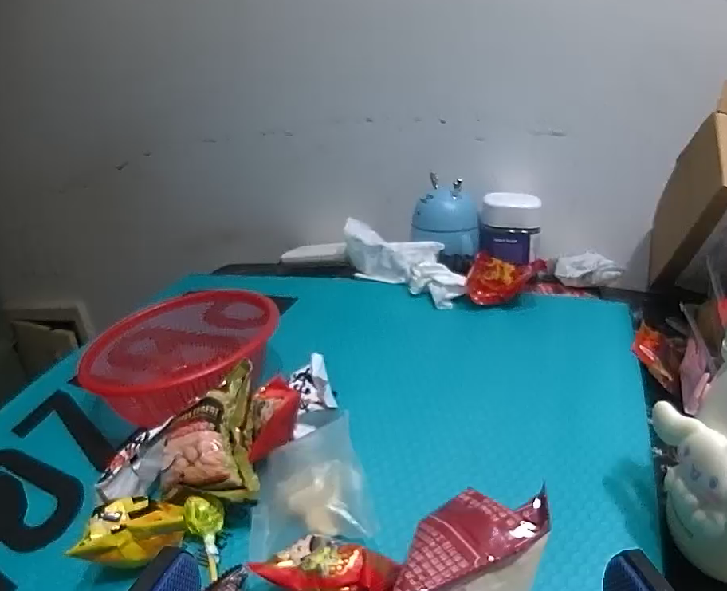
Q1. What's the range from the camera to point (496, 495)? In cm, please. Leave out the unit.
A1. 26.4

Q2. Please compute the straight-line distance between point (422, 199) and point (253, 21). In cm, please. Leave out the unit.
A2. 36.0

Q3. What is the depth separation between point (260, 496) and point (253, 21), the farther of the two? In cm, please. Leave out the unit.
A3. 34.8

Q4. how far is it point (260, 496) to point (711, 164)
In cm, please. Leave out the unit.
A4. 42.4

